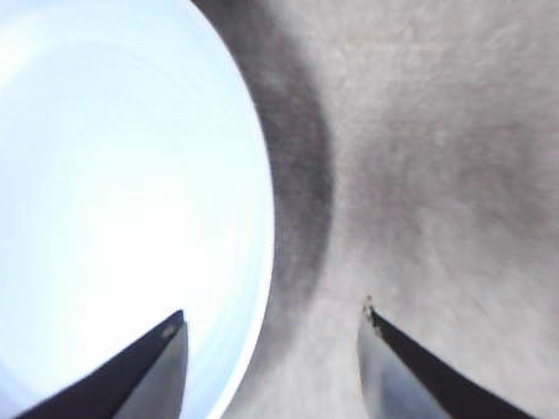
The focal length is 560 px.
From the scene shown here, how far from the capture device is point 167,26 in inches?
7.69

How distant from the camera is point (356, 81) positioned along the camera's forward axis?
18.3cm

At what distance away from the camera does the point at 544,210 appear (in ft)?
0.525

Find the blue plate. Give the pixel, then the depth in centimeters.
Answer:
(67, 195), 22.6 centimeters

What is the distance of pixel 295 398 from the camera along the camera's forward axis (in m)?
0.190

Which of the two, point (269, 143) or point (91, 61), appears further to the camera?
point (91, 61)

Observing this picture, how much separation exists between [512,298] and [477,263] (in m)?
0.013

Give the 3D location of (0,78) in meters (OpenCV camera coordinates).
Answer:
(-0.117, -0.055, 0.235)

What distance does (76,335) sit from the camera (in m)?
0.222

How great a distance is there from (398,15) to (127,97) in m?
0.104

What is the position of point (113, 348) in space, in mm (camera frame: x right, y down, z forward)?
(-64, 54, 214)

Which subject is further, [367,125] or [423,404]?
[367,125]

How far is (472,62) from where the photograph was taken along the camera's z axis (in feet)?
0.554

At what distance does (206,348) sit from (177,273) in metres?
0.029

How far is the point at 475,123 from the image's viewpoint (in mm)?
168

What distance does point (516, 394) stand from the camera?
0.531ft

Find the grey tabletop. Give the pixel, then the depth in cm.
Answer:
[487, 144], 16.6 cm

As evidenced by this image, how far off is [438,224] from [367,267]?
0.026m

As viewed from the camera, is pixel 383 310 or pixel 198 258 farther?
pixel 198 258
